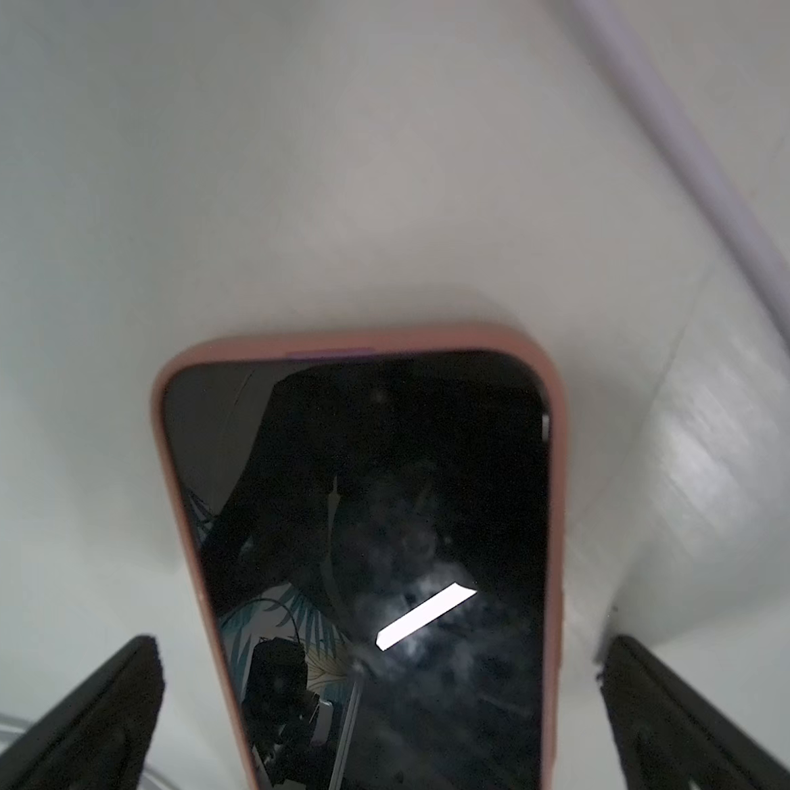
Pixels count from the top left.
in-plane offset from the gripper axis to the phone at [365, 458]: Left: 4 millimeters / up: 41 millimeters.
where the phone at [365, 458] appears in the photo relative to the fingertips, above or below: Above.
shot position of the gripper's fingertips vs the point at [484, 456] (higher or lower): Lower.
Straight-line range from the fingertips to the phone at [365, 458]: 42 millimeters.
